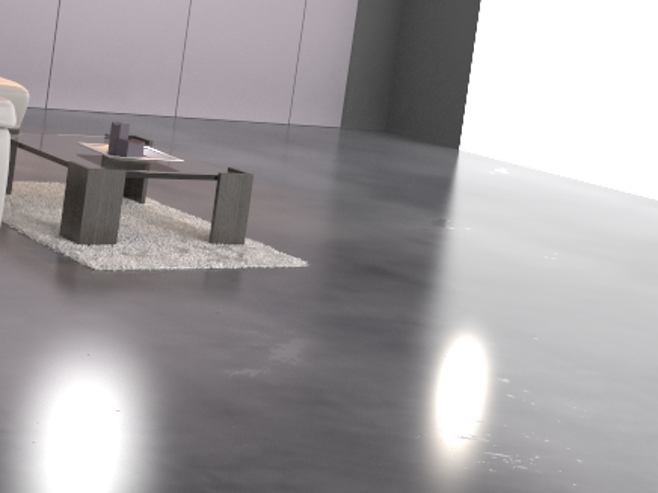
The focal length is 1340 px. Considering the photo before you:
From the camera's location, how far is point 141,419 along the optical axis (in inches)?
119

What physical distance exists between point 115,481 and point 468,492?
2.42 ft

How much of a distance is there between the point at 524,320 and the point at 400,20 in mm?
6255

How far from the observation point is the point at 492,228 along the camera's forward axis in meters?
6.44

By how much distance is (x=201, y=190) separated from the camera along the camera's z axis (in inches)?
249

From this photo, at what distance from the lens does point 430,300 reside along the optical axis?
4.65m

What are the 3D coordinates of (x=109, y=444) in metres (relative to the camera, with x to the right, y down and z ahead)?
(-0.46, 0.40, 2.85)

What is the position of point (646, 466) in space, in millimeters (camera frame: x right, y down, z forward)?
(741, 508, 3213)

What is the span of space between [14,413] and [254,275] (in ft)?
5.85

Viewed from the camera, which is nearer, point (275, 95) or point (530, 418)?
point (530, 418)

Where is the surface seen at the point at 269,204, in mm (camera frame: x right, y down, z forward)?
(-275, -197, 6202)

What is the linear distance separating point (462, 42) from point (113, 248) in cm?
571

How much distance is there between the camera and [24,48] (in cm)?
857

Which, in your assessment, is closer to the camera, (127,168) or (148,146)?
(127,168)

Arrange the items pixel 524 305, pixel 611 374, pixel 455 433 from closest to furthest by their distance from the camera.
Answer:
pixel 455 433, pixel 611 374, pixel 524 305

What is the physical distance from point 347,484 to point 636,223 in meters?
4.82

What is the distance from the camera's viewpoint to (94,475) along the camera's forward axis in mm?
2668

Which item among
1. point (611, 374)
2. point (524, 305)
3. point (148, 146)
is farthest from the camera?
point (148, 146)

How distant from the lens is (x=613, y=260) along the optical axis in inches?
237

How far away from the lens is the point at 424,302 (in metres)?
4.62

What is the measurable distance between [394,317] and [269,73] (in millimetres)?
5696

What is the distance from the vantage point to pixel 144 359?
348 cm

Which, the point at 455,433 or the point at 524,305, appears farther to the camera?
the point at 524,305
